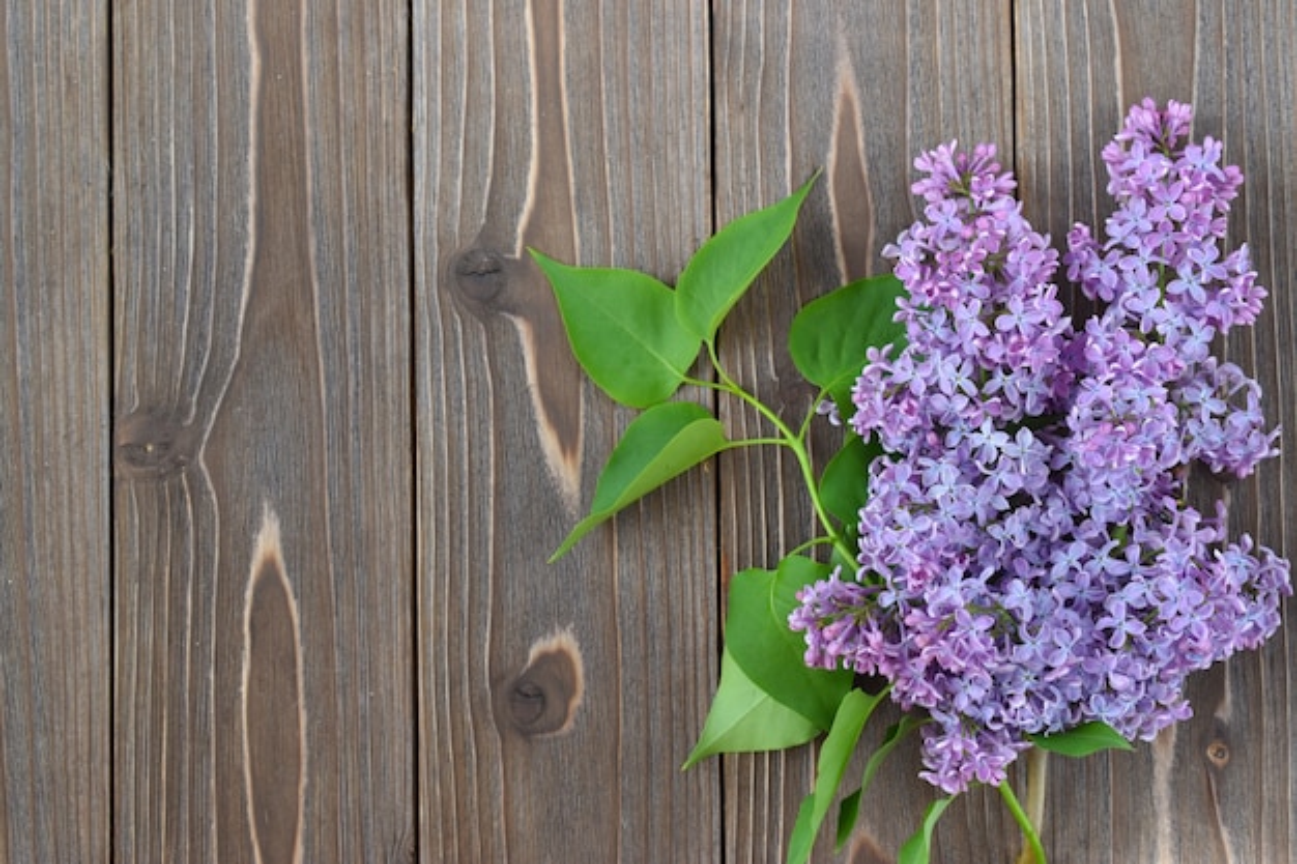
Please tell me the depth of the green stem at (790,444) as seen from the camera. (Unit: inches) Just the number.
24.0
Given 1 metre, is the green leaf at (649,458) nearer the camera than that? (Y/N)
Y
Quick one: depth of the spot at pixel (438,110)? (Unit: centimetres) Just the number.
63.2
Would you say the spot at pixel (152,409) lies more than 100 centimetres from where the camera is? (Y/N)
N
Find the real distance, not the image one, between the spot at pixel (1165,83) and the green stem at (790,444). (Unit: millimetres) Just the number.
156
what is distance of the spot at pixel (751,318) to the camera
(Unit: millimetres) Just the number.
627
